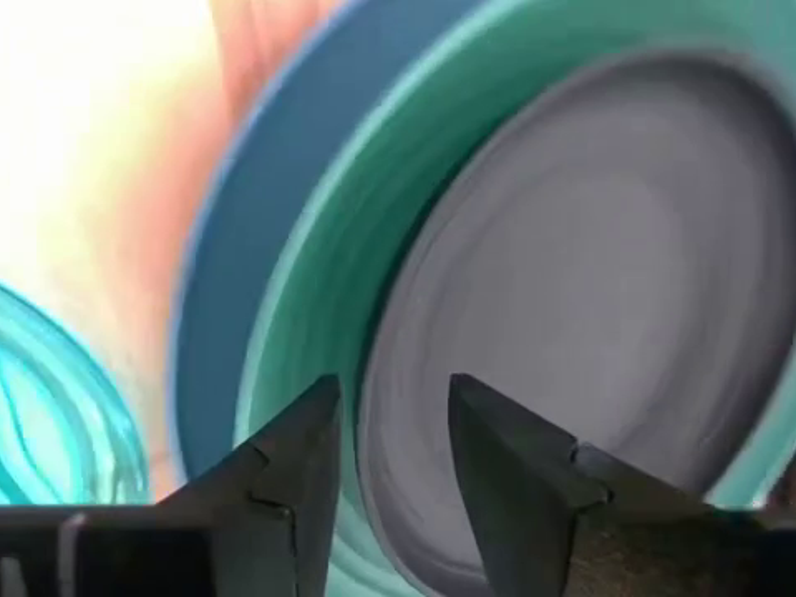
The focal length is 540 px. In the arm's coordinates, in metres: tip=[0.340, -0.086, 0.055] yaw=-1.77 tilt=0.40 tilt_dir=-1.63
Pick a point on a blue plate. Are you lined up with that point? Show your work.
Blue plate: pixel (223, 284)
Spot straight below the gripper: (335, 331)
Gap right in the picture ≈ -0.027 m
Gap up in the picture ≈ 0.015 m
Picture right, in the arm's axes = (cos(yaw), sin(yaw)) = (cos(-1.77), sin(-1.77)) = (-0.198, -0.980)
Picture up, in the arm's axes = (-sin(yaw), cos(yaw)) = (0.980, -0.198)
Move = gap right × picture right + gap up × picture up = -0.027 × (-0.198, -0.980) + 0.015 × (0.980, -0.198) = (0.020, 0.023) m
New position = tip + move = (0.340, -0.086) + (0.020, 0.023) = (0.360, -0.063) m
Distance to move = √(0.020² + 0.023²) = 0.030 m
Lined up (within 0.02 m)? 0.030 ≥ 0.02, so no
